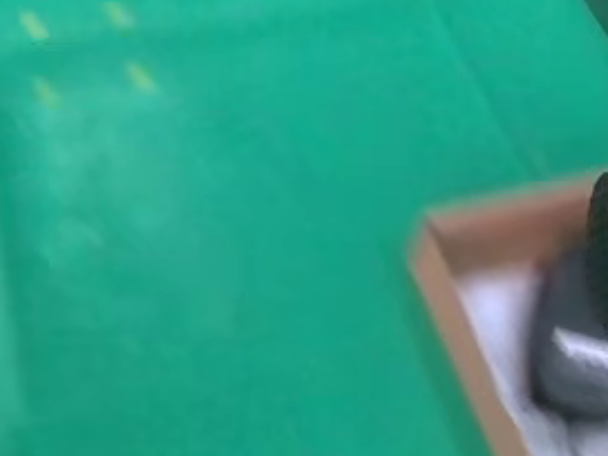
**Question:** What's the straight distance from the spot at 240,146 over to the spot at 508,452?
1) 10 inches
2) 16 inches
**Answer:** 1

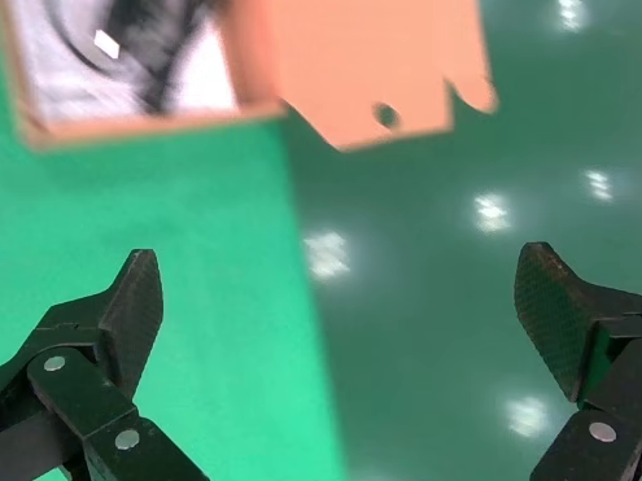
**Question:** What's the straight distance from the spot at 293,323 over to the spot at 400,316?
1) 5 inches
2) 2 inches
3) 23 inches
4) 11 inches
**Answer:** 1

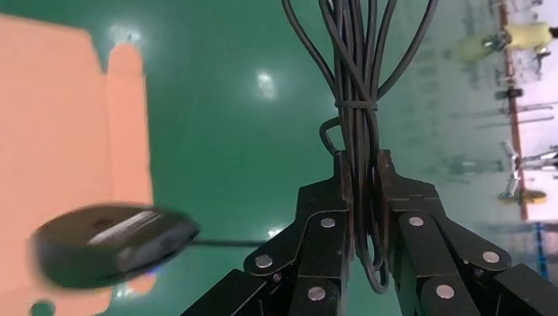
**Question:** What's the straight distance from the spot at 149,88 over to the spot at 52,61?
1) 5 inches
2) 14 inches
3) 8 inches
**Answer:** 1

